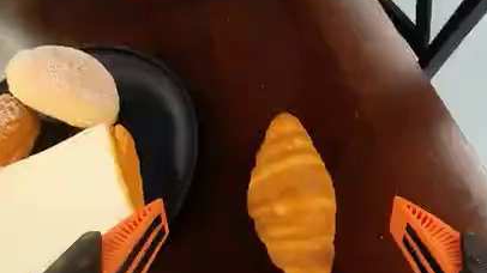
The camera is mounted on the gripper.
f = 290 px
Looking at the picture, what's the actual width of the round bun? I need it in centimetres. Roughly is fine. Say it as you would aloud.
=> seven centimetres
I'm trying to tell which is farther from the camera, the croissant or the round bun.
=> the round bun
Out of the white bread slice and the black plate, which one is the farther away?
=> the black plate
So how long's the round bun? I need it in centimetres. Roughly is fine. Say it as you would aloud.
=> ten centimetres
